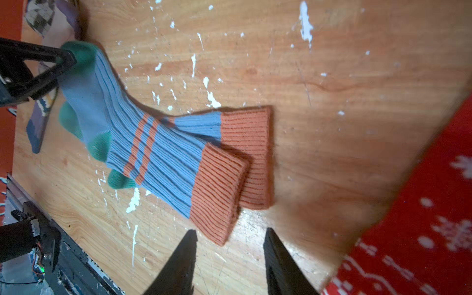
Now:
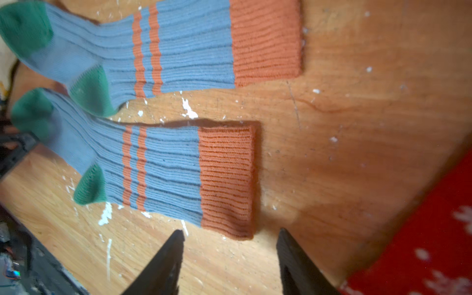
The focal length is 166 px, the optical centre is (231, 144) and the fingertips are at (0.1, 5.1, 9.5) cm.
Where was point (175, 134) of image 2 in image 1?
[200, 119]
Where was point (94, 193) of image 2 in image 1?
[123, 182]
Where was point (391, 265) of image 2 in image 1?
[400, 216]
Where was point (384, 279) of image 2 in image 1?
[395, 230]
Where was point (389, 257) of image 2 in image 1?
[397, 211]
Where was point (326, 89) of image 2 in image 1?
[331, 72]
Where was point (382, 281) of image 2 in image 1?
[392, 232]
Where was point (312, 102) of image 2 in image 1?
[320, 83]
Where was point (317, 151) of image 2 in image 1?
[327, 125]
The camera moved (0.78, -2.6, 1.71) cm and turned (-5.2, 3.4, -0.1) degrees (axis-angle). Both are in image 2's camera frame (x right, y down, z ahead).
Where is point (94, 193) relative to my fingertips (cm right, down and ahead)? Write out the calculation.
In image 1: (123, 182)
Lens distortion: small
Without the rotation = (123, 182) rotated by (5.2, -3.4, 0.1) degrees = (110, 167)
Parallax in y = 167 - 193 = -26 px
Pixels from centre = 167 - 144 = 23 px
Depth = (focal length · move down - pixels from centre · move ahead) / parallax = (166 · (-2.6) - 23 · 1.71) / (-26) = (-431.6 - 39.33) / (-26) = -470.93 / (-26) = 18.1 cm
Right of the camera ≈ -15.0 cm
Down from the camera ≈ 5.0 cm
Offset = (right, down, depth) - fingertips = (-15.0, 5.0, 18.1) - (0.1, 5.1, 9.5) = (-15.1, -0.1, 8.6) cm
Would closing now pinch that exact spot? no
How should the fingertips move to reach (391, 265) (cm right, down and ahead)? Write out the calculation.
In image 1: (400, 216)
Lens distortion: small
Without the rotation = (400, 216) rotated by (5.2, -3.4, 0.1) degrees = (376, 196)
Parallax in y = 196 - 265 = -69 px
Pixels from centre = 196 - 144 = 52 px
Depth = (focal length · move down - pixels from centre · move ahead) / parallax = (166 · (-2.6) - 52 · 1.71) / (-69) = (-431.6 - 88.92) / (-69) = -520.52 / (-69) = 7.5 cm
Right of the camera ≈ 7.3 cm
Down from the camera ≈ 5.2 cm
Offset = (right, down, depth) - fingertips = (7.3, 5.2, 7.5) - (0.1, 5.1, 9.5) = (7.2, 0.1, -2.0) cm
Would closing now pinch that exact spot? no
